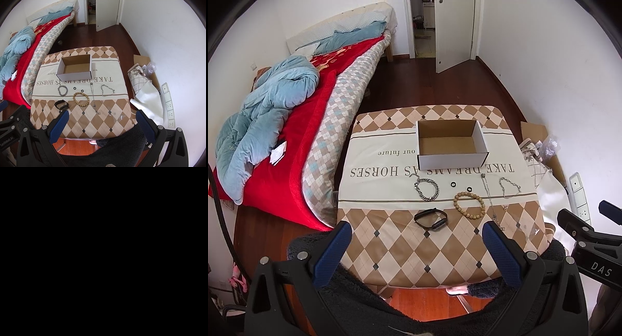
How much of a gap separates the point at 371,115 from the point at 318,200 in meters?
0.360

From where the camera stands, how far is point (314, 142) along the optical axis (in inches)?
18.94

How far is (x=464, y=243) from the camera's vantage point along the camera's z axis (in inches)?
13.20

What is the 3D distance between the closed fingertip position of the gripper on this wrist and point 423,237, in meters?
0.245

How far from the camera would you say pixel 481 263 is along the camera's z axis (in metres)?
0.307

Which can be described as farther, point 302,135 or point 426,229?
point 302,135

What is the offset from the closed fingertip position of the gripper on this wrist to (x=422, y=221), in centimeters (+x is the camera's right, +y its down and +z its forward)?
(1.6, 7.4, 23.7)

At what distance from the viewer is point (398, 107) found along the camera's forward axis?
1.242 m

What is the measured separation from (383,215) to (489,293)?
456mm

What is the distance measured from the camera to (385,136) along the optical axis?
0.499 metres

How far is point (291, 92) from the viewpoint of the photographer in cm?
49.2

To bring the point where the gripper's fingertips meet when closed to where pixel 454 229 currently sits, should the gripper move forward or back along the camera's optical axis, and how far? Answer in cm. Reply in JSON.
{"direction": "forward", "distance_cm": 22.2}

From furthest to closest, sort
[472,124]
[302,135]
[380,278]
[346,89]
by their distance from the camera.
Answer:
[346,89] → [302,135] → [472,124] → [380,278]

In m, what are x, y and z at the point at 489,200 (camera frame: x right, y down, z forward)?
(0.189, 0.064, 0.380)

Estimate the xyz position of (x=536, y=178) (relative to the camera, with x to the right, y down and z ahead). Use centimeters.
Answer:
(61.5, 1.8, 64.7)

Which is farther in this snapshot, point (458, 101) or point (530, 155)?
point (458, 101)

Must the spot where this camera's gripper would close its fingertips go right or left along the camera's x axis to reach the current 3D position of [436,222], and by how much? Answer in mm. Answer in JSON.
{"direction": "right", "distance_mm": 49}

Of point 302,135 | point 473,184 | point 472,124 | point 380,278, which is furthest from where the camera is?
point 302,135

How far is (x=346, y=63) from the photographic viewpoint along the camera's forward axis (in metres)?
0.791

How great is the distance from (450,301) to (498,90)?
1.837 m

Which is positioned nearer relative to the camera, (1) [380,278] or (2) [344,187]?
(1) [380,278]

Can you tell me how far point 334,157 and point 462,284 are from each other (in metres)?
0.554

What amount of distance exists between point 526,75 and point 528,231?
3.999 ft

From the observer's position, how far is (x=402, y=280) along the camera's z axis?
303mm

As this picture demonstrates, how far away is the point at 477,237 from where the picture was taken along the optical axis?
0.339 meters

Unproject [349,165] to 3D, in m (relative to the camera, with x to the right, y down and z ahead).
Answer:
(-0.206, -0.033, 0.457)

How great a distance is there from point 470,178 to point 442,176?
76mm
